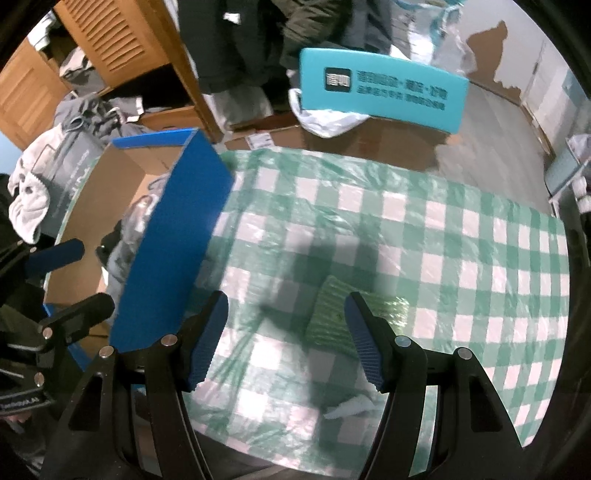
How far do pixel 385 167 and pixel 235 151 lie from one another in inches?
8.75

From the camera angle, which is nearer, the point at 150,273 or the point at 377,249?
the point at 150,273

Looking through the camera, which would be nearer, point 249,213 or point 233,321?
point 233,321

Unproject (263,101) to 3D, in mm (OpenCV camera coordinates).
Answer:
(-81, -491, 705)

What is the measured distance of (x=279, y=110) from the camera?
2.413 feet

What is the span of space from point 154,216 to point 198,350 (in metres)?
0.16

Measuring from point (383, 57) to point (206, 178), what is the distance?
0.38 meters

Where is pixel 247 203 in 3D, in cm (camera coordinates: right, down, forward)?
(-5.0, -4.5, 28.7)

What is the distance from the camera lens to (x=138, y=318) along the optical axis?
18.1cm

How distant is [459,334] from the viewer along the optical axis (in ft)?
0.66

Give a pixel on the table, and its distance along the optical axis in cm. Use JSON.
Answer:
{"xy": [462, 236], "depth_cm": 23.5}

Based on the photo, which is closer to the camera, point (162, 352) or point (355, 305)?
point (162, 352)

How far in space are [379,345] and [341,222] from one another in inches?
8.30

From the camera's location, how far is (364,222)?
0.878 ft

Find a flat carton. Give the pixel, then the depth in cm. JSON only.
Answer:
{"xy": [381, 89], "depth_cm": 33.8}

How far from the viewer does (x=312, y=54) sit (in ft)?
1.05

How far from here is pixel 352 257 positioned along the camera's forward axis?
0.848ft

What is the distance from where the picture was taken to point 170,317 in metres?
0.23

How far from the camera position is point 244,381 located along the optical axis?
0.22 meters

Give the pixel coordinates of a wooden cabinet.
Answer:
[122,41]
